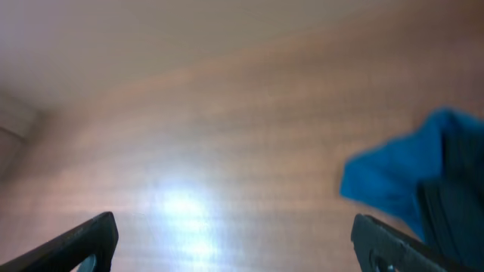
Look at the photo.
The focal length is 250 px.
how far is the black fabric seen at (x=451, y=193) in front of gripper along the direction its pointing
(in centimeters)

14.8

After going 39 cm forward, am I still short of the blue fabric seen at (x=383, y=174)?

No

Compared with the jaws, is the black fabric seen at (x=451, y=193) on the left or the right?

right

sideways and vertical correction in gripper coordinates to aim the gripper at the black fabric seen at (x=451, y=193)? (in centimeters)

right by 23.3, down by 9.9

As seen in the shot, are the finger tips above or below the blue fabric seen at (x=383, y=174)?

Below

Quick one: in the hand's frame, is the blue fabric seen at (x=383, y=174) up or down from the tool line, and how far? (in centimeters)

down by 11.0

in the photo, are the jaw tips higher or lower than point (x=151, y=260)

Higher

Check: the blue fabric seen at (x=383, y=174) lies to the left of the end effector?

No

